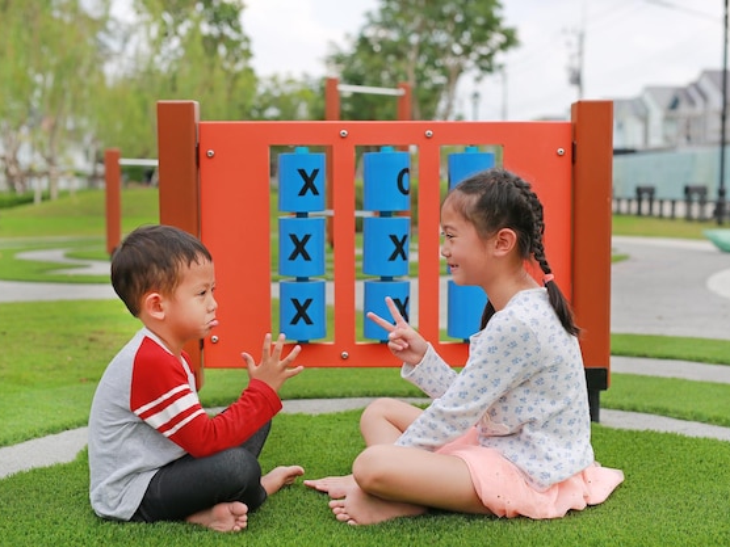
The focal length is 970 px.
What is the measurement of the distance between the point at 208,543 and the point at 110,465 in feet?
1.38

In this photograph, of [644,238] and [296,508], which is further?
[644,238]

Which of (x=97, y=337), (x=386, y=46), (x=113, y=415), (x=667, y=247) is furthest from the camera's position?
(x=386, y=46)

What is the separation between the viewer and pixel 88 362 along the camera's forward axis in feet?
20.7

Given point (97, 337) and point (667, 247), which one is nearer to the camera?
point (97, 337)

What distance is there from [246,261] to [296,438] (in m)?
0.84

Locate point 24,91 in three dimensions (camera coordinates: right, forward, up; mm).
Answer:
(-10147, 28849, 5436)

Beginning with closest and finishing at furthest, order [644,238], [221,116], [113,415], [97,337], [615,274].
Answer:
[113,415] → [97,337] → [615,274] → [644,238] → [221,116]

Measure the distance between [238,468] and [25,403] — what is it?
2390 mm

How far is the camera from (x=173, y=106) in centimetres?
431

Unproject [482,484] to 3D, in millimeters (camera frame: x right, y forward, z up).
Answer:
(362, 2972, -651)

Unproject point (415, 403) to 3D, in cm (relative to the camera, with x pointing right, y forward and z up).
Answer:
(26, 502, -68)

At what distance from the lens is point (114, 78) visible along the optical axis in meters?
37.5

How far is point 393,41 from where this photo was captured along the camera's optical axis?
4305 centimetres

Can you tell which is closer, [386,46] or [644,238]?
[644,238]

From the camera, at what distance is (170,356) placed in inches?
114

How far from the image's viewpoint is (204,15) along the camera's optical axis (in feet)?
162

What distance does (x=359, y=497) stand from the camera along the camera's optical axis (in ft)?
10.0

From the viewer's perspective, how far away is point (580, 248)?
14.2 ft

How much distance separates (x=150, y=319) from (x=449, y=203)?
1.00 meters

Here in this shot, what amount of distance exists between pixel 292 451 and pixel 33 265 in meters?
10.8

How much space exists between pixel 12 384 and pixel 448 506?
3425 mm

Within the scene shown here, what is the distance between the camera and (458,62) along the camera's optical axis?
44.1 meters
